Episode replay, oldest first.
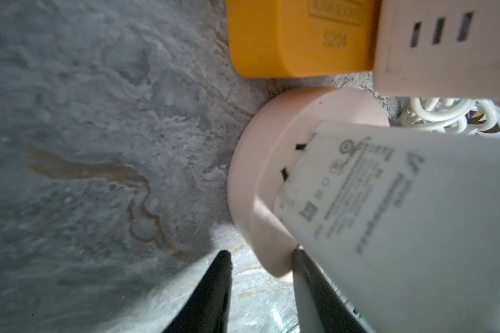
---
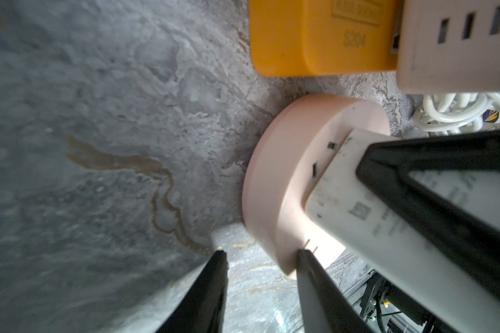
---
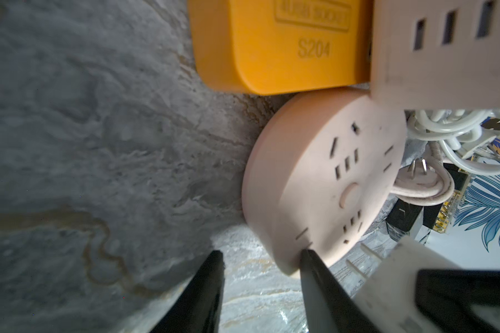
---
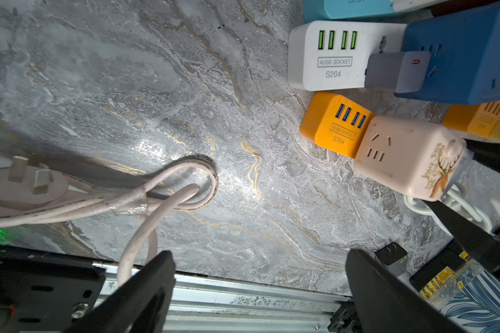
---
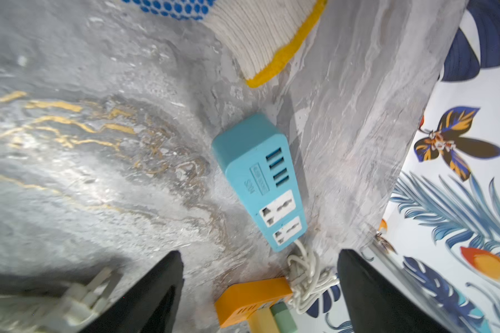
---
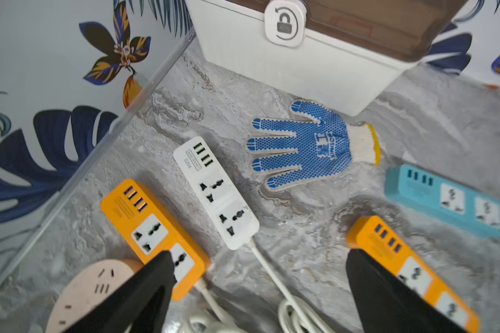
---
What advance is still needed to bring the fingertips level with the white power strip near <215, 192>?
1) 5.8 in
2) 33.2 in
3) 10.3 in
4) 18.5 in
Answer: 1
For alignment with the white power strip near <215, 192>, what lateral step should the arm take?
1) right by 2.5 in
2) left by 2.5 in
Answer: 2
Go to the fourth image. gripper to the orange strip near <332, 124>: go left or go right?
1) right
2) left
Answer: 1
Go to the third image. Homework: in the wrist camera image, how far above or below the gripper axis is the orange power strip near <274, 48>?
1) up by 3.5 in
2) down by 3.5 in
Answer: 1
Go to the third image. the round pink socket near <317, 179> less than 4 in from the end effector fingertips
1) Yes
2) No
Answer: 1
